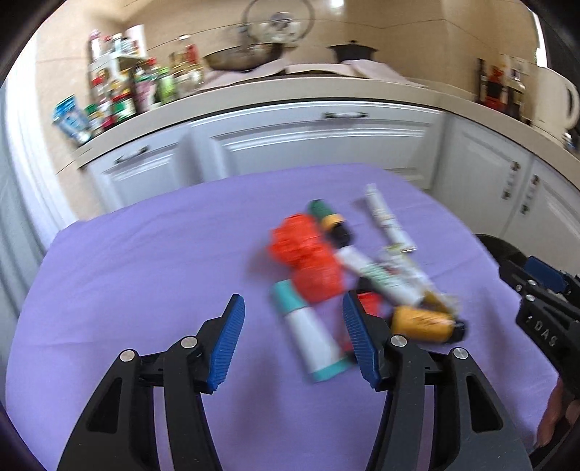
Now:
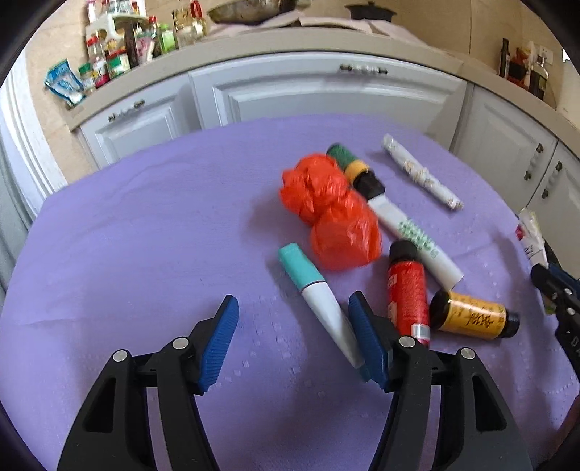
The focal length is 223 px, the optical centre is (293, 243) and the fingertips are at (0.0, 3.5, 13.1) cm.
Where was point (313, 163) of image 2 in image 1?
[295, 222]
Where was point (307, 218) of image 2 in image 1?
[291, 265]
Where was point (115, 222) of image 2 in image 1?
[128, 263]
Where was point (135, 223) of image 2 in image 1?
[148, 265]
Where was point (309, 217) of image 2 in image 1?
[292, 264]
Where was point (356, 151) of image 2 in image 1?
[334, 203]
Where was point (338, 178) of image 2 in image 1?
[313, 235]
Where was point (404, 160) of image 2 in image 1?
[375, 209]
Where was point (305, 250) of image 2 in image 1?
[291, 285]
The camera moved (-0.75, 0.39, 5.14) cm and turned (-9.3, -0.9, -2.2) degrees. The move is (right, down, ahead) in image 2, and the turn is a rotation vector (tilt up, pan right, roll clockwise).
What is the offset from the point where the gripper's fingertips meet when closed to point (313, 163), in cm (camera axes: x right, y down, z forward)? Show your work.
In image 1: (295, 222)
Lens distortion: too large to triangulate
Depth: about 14.7 cm
Right of the camera: about 1.4 cm
Down from the camera: about -5.5 cm
From the fingertips = (right, down, depth) - fingertips = (1.4, -5.5, 14.7) - (0.0, 3.5, 13.1) = (1.4, -9.0, 1.6) cm
Between the fingers? no
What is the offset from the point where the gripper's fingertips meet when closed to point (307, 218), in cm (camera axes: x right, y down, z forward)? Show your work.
In image 1: (291, 265)
Lens distortion: small
Corrected for the turn = (291, 265) rotated by (9.3, 0.9, 2.2) degrees = (294, 229)
Parallax in x = 294 - 307 = -13 px
Pixels from centre = 294 - 293 = 1 px
Depth = (focal length * move right - pixels from centre * move ahead) / parallax = (223 * (-0.75) - 1 * 5.14) / (-13) = (-167.25 - 5.14) / (-13) = -172.39 / (-13) = 13.3 cm
Right of the camera = (x - centre x) * depth / focal length = (307 - 293) * 13.3 / 223 = 0.8 cm
Down from the camera = (y - centre y) * depth / focal length = (218 - 243) * 13.3 / 223 = -1.5 cm
From the fingertips = (right, down, depth) - fingertips = (0.8, -1.5, 13.3) - (0.0, 3.5, 13.1) = (0.8, -5.0, 0.2) cm
Between the fingers? no
